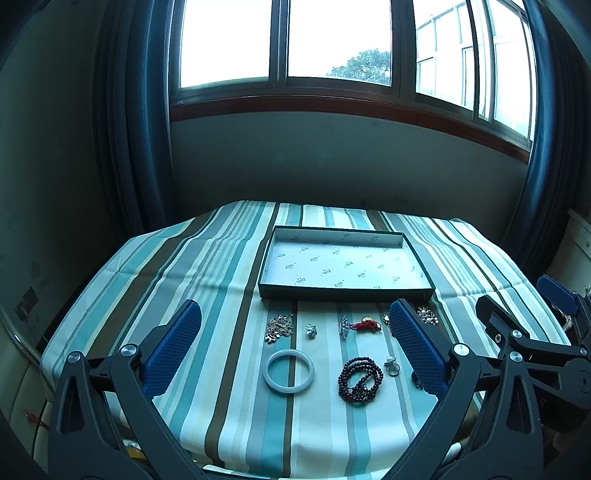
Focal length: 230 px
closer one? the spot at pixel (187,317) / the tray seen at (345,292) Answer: The spot at pixel (187,317).
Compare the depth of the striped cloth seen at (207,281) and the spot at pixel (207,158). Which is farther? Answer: The spot at pixel (207,158).
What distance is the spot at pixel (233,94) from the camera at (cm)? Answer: 82.5 cm.
